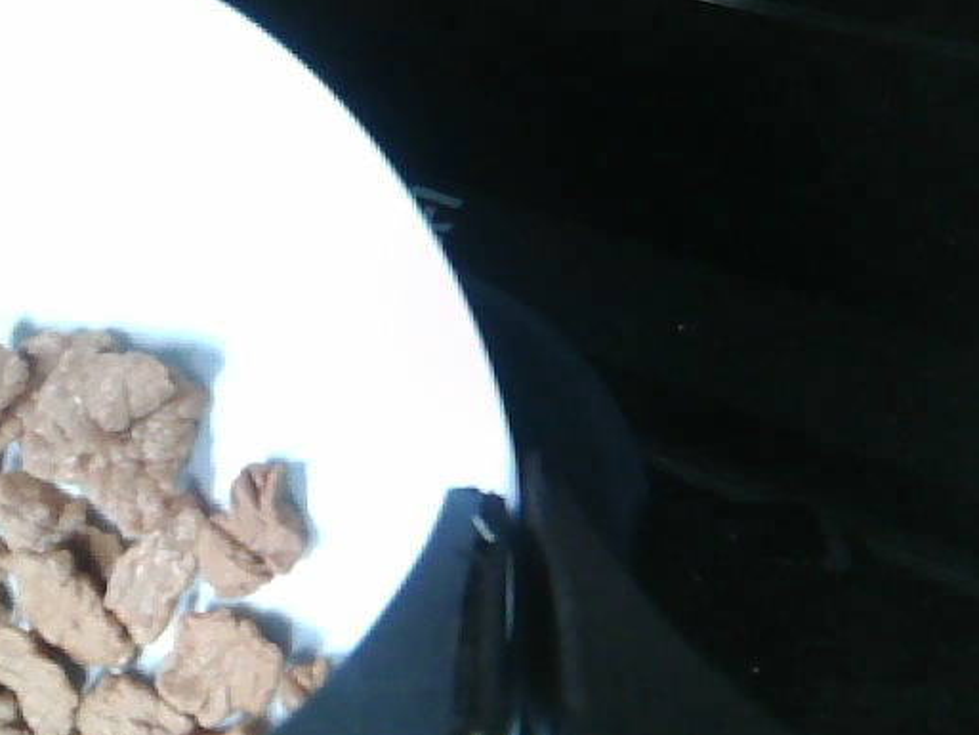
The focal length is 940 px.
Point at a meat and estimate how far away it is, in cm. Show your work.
Location: (222, 669)
Opposite edges: (174, 649), (273, 695)
Apparent size = √((273 - 174)² + (695 - 649)²) = 109 px
Physical size ≈ 1.8 cm
Depth = focal length · physical size / apparent size = 940 · 1.8 / 109 = 15.5 cm
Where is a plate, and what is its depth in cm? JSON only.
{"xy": [121, 159], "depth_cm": 14.9}
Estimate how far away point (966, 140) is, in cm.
19.0
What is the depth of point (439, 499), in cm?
12.4
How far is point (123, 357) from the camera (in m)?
0.16
